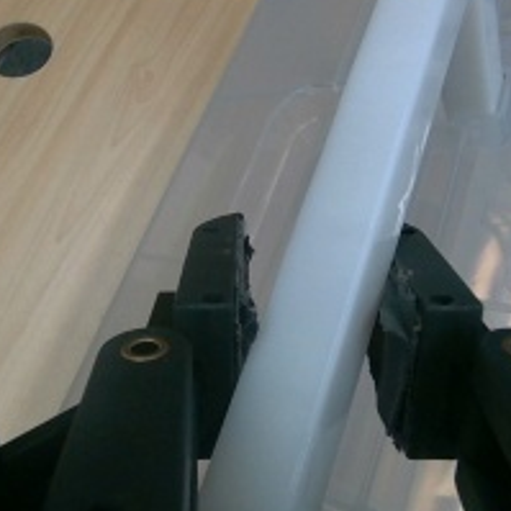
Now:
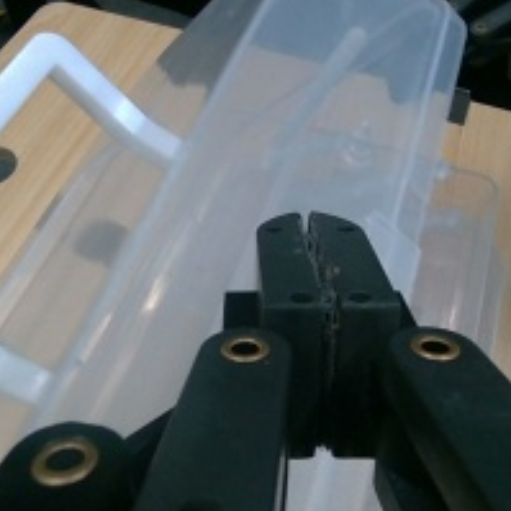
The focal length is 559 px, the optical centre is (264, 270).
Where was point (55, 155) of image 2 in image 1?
[100, 35]
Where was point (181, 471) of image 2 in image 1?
on the gripper
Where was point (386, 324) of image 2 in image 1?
on the gripper
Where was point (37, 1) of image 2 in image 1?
out of view
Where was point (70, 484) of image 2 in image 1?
on the gripper
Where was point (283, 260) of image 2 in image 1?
on the gripper
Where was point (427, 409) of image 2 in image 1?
on the gripper
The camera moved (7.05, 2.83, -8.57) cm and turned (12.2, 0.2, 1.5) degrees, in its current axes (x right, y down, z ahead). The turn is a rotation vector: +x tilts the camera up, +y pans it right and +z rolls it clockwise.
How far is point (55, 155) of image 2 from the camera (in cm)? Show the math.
Same point in image 1: (100, 35)
Lens distortion: small
With the camera's turn undone = (100, 35) rotated by (-12.2, -0.2, -1.5) degrees = (104, 169)
Shift in x = 104 - 55 = 49 px
Pixels from centre = 104 - 264 = -160 px
Depth = (focal length * move right - pixels from centre * move ahead) / shift = (559 * 7.05 - (-160) * (-8.57)) / 49 = (3940.95 - 1371.2) / 49 = 2569.75 / 49 = 52.4 cm
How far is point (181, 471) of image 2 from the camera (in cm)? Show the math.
Same point in image 1: it moves with the camera, so can't triangulate
Estimated depth: about 5.6 cm
